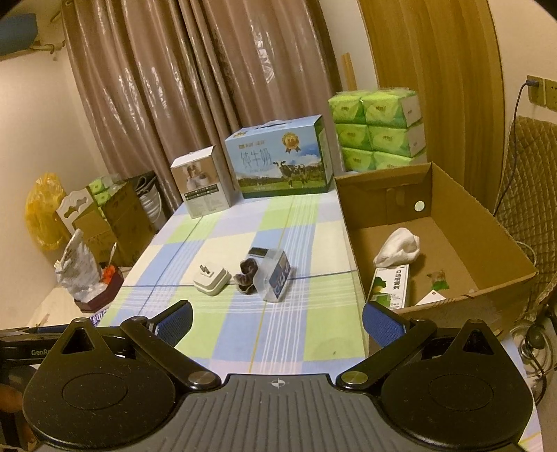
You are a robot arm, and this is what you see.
### How far away does the matt cardboard box at (453, 243) sit from the point where this was shot? (Unit: mm) No need to be exact. Reply in plain English.
Relative to the camera, the matt cardboard box at (453, 243) sits at a depth of 414mm.

### What's the distance from my viewpoint to the surface at (401, 229)? (Unit: mm) No need to be exact. Reply in plain English.
Along the camera's viewing axis, the surface at (401, 229) is 404mm out.

### Measure how far the surface at (460, 79) and the matt cardboard box at (453, 243) are from each other. (Unit: mm) No need to be exact. Reply in plain English.
The actual distance between the surface at (460, 79) and the matt cardboard box at (453, 243) is close to 591mm.

